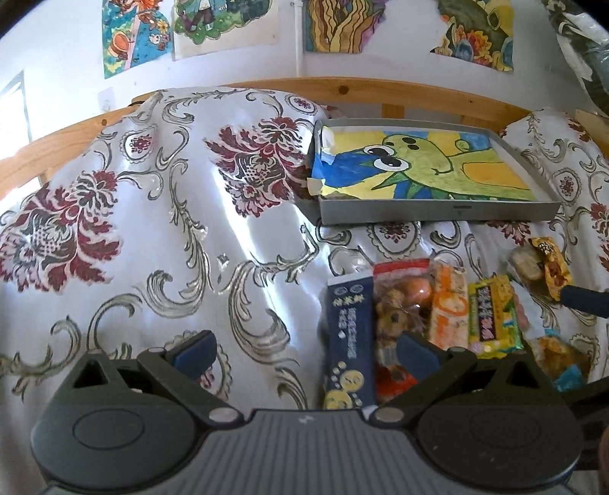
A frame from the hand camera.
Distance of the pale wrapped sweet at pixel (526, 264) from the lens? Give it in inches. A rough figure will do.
About 10 inches.
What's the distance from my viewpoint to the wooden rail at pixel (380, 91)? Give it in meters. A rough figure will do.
Depth: 0.48 meters.
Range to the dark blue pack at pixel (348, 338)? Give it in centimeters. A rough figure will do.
Roughly 21 centimeters.
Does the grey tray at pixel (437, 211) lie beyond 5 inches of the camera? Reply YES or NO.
YES
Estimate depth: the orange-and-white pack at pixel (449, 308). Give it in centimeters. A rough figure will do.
Approximately 22 centimeters.
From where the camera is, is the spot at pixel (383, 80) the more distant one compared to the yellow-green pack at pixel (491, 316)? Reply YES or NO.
YES
